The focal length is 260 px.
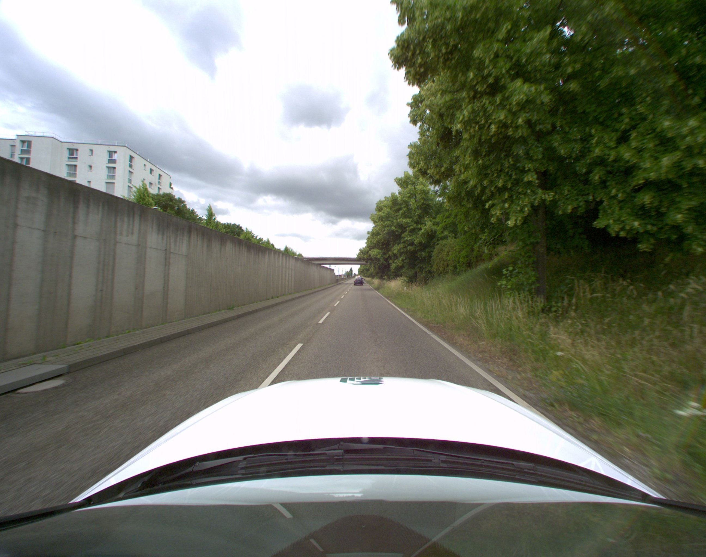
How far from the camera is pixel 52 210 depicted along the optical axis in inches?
197

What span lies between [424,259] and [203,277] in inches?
584

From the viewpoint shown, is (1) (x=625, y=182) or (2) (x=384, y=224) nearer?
(1) (x=625, y=182)

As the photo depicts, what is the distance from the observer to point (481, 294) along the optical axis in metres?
9.99

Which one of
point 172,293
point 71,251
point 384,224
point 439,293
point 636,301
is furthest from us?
point 384,224

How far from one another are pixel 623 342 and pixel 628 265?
2.96m

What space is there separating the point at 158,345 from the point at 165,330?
975mm

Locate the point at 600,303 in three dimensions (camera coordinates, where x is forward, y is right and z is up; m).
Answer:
(5.59, 5.13, -0.56)

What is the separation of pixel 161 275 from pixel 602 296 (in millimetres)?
11255

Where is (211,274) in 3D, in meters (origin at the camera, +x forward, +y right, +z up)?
(10.42, -5.77, 0.11)

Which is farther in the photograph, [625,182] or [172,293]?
[172,293]

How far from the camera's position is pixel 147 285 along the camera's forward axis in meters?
7.33

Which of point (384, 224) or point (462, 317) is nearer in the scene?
point (462, 317)

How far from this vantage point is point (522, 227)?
7.22m

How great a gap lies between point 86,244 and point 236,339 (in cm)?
368

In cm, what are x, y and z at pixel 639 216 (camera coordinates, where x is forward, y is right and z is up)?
(453, 482, 103)

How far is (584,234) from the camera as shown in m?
6.09

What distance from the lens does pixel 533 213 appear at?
21.5 feet

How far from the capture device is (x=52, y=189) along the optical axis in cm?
505

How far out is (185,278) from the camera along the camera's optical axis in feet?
29.1

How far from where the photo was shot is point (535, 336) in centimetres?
493

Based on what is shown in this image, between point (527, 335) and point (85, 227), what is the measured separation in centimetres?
927

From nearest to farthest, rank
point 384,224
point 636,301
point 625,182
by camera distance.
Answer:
point 625,182 < point 636,301 < point 384,224
